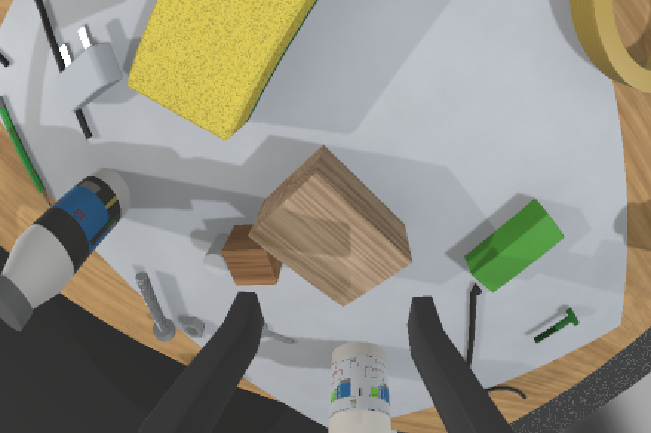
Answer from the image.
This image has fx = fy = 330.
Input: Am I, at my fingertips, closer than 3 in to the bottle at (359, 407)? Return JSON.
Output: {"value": false}
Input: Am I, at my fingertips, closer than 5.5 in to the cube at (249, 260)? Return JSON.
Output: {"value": true}
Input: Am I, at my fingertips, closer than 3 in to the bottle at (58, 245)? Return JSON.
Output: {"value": false}
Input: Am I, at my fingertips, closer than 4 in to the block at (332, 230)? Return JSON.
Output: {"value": true}
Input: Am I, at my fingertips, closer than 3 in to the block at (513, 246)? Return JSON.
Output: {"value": false}
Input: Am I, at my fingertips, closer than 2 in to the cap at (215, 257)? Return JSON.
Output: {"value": false}
